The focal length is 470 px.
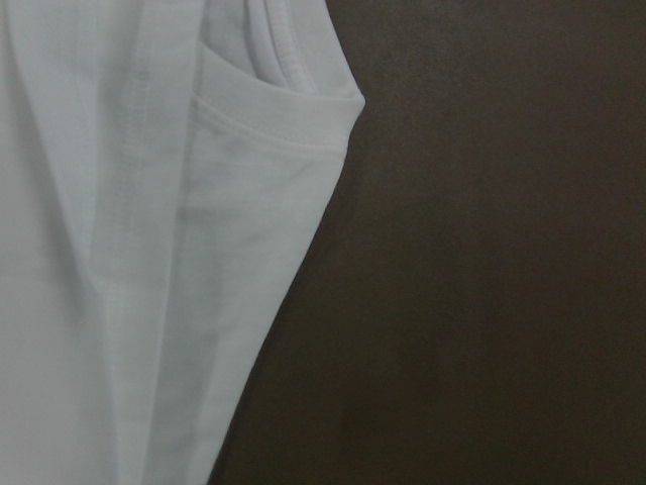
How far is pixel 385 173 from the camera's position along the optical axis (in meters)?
0.201

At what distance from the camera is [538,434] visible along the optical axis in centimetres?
19.1

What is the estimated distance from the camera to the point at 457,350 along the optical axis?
0.192 m

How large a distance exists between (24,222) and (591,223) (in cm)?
23.3

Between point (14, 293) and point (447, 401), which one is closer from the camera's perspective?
point (14, 293)

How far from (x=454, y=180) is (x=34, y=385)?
0.594 feet

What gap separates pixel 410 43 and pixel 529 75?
5.7cm

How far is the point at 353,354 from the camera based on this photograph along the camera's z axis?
187 millimetres

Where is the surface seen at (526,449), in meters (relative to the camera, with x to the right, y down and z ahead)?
(0.082, 0.085, 0.190)

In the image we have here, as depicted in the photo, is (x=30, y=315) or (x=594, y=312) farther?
(x=594, y=312)

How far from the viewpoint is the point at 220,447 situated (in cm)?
17.3

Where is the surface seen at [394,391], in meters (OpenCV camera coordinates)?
(0.028, 0.060, 0.186)

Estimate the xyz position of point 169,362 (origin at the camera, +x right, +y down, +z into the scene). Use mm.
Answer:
(-57, 45, 173)

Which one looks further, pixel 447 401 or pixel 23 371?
pixel 447 401

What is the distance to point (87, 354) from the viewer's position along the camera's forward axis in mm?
167

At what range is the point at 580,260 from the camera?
205 mm

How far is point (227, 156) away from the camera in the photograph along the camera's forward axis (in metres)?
0.189

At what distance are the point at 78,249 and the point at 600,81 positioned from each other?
0.787 ft

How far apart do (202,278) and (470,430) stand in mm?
123

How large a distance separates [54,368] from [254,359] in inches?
2.78

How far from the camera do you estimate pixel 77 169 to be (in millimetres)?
178
